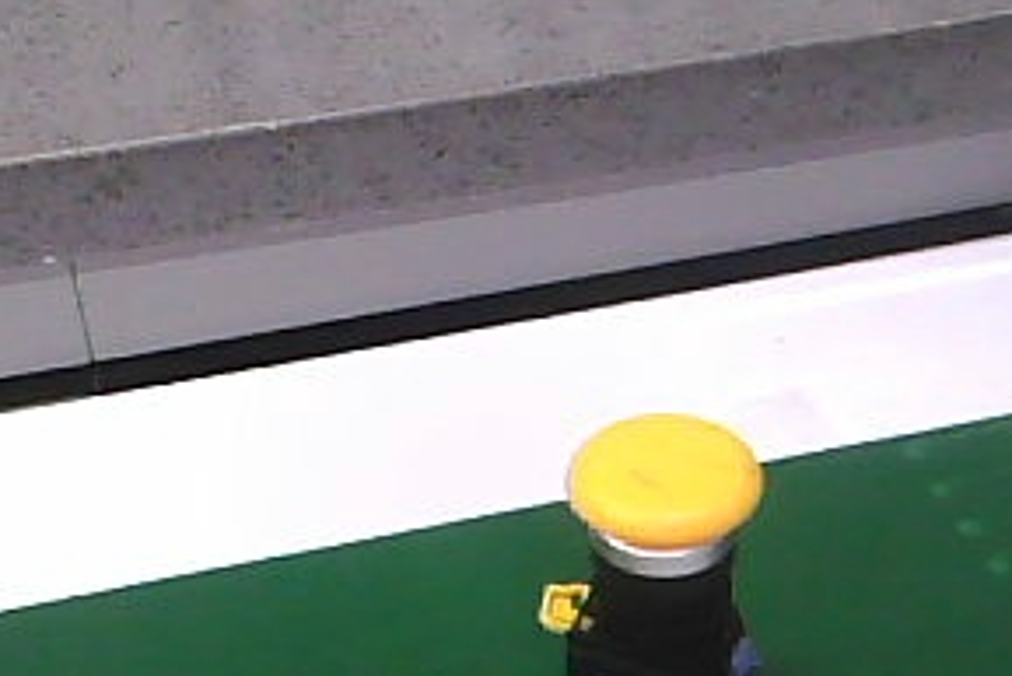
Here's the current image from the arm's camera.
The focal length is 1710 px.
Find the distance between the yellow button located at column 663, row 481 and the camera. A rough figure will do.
32 cm
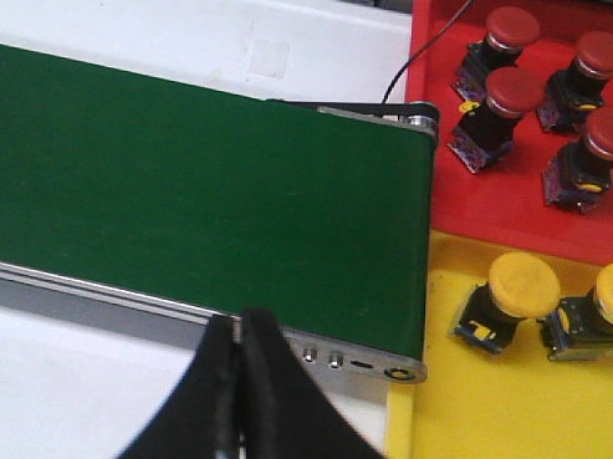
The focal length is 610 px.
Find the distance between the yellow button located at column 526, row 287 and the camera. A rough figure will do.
33 cm
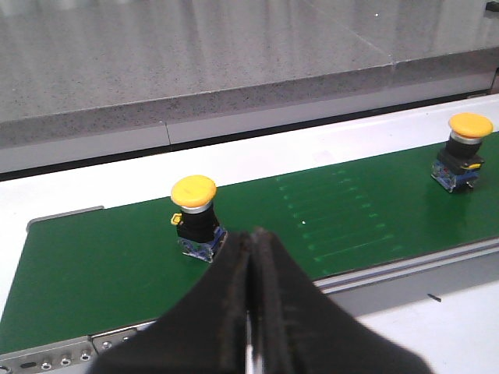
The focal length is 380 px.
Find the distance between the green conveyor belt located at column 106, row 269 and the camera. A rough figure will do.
35 cm
